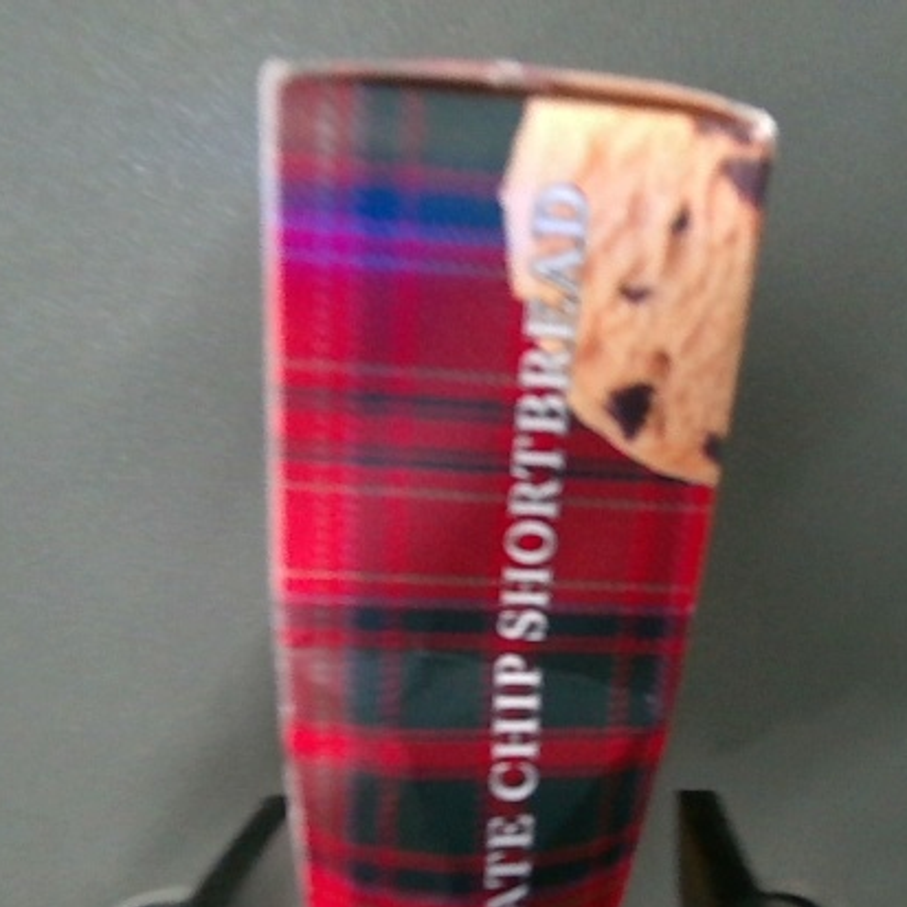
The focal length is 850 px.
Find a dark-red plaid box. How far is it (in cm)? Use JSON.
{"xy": [475, 504], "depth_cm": 9.6}
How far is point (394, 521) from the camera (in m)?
0.096
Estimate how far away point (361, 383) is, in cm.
9.1
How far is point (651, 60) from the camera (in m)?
0.145
